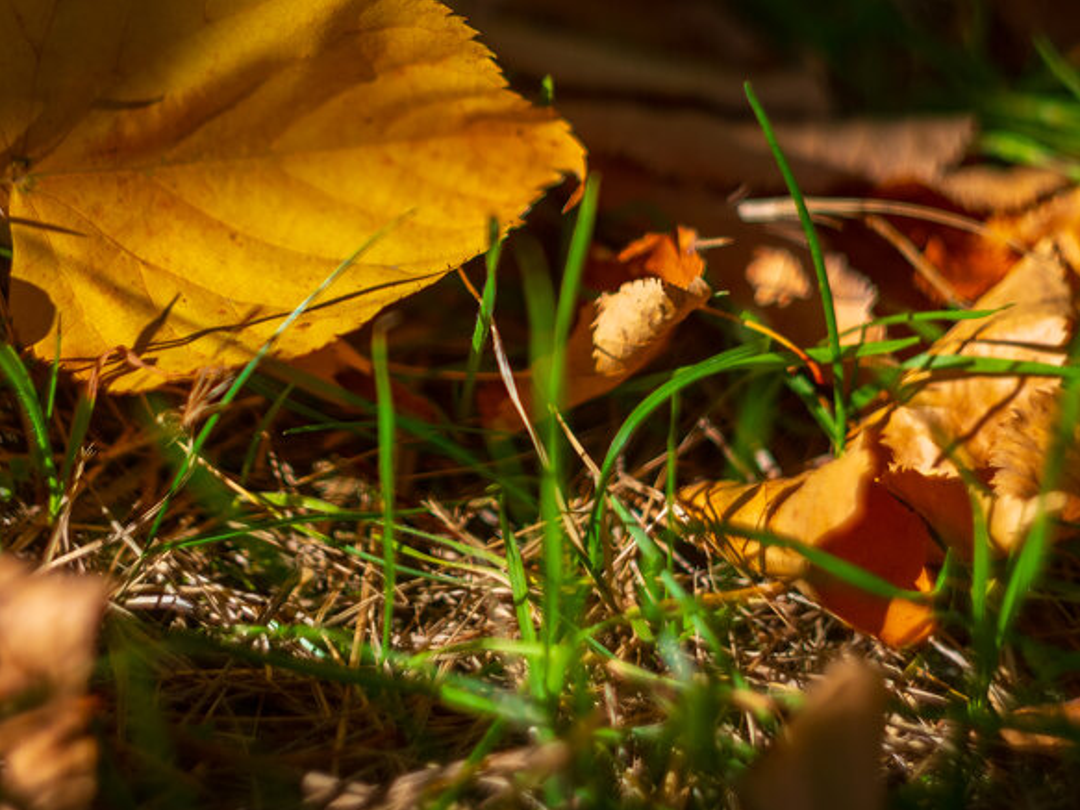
How far away from the viewer does the golden leaf surface seen at (221, 130) sit, in mm? Roughly is fine. Digits only.
247
How far away from the viewer does the orange leaf seen at (1010, 412) sit, in mm? Roughly is fine. Digits only.
261
How far away from the viewer does point (184, 123) sit, in mm? Roughly is fine. Digits only.
247
How far away from the viewer does point (163, 301) sit, in mm? Roughly is fine. Digits only.
251
How far away from the viewer does point (884, 247) sit, in mm? Roughly is fine. Digits only.
295
How far away from the viewer does point (254, 76) sit, in mm? Roughly is fine. Digits only.
245
Estimate the distance that separates the golden leaf surface seen at (221, 130) and the orange leaf seen at (1010, 412). I need it in mm. Roughly is fine. Digits only.
102
